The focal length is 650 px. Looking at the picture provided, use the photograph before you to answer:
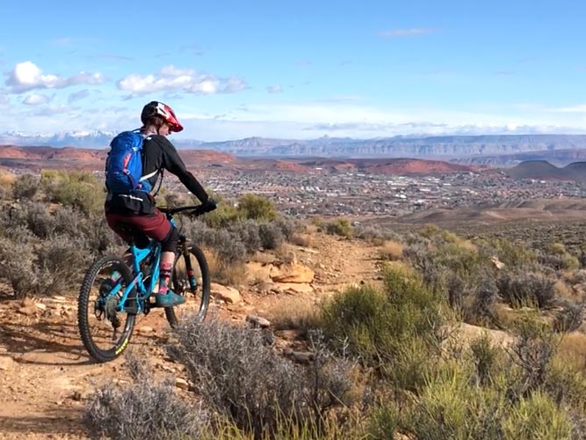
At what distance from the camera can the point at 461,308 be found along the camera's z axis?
30.6 ft

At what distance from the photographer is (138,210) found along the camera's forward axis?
5.52 metres

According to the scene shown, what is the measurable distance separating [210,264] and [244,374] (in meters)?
6.25

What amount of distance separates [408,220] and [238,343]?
70.9 m

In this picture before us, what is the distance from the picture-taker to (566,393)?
480 cm

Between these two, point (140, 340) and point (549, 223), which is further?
point (549, 223)

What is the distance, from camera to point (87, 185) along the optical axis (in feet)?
52.4

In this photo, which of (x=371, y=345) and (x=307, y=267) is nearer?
(x=371, y=345)

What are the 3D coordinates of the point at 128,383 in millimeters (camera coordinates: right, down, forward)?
(-1234, 1228, 4949)

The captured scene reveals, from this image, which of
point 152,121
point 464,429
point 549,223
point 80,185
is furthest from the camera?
point 549,223

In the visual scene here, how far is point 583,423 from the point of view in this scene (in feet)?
12.8

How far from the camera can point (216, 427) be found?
12.1ft

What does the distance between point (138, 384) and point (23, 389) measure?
5.89ft

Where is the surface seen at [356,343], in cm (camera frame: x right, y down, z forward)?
(59, 115, 599)

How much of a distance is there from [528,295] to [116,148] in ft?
26.5

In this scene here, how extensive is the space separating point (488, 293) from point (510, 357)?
4.91 metres

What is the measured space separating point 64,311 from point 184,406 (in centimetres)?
417

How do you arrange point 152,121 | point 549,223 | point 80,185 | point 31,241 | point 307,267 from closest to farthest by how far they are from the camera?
point 152,121 → point 31,241 → point 307,267 → point 80,185 → point 549,223

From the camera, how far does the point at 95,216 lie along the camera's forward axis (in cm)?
1319

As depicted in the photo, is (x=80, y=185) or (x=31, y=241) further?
(x=80, y=185)

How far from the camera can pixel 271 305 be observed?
890cm

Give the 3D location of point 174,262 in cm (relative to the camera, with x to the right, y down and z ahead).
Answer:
(-112, 40, 619)

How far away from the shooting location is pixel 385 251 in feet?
50.0
